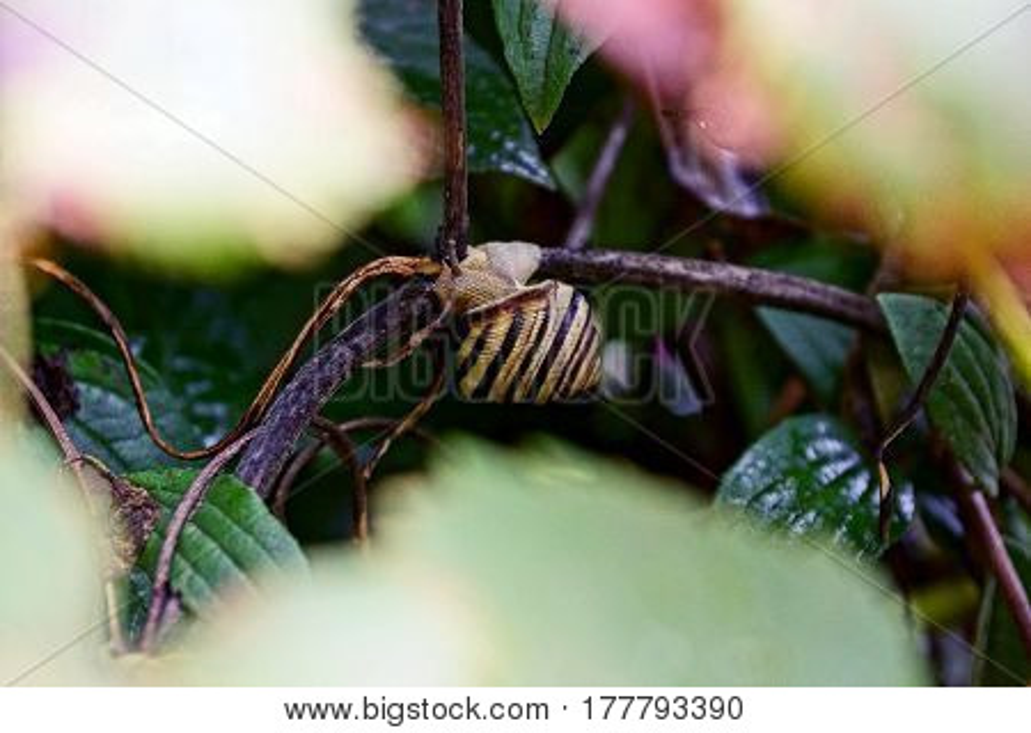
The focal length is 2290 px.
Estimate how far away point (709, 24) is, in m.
0.29
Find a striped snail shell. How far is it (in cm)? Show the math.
Location: (521, 330)
Opposite edges: (468, 257), (569, 397)
Size in pixels = sqrt((569 - 468)^2 + (397 - 257)^2) = 173 px
Physical size ≈ 2.1 cm
Depth = focal length * physical size / size in pixels = 2290 * 2.1 / 173 = 27.8 cm
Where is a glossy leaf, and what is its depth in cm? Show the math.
Location: (958, 383)
Opposite edges: (903, 294), (1004, 466)
Size in pixels = sqrt((1004 - 903)^2 + (466 - 294)^2) = 199 px
Physical size ≈ 2.6 cm
Depth = focal length * physical size / size in pixels = 2290 * 2.6 / 199 = 29.9 cm
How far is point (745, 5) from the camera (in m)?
0.29
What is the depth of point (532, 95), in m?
0.27
